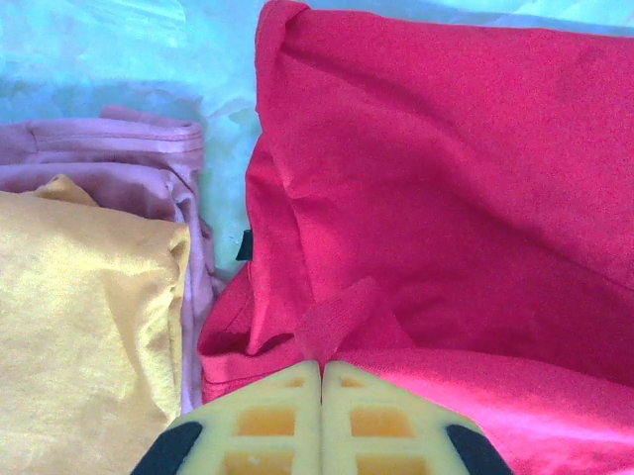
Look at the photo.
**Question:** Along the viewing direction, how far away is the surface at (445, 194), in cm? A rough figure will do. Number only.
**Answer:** 20

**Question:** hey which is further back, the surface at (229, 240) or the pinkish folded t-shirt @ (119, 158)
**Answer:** surface at (229, 240)

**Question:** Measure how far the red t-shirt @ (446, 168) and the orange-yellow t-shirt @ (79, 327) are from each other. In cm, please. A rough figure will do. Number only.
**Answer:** 20

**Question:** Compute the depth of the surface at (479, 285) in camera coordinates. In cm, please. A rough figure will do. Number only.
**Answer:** 21

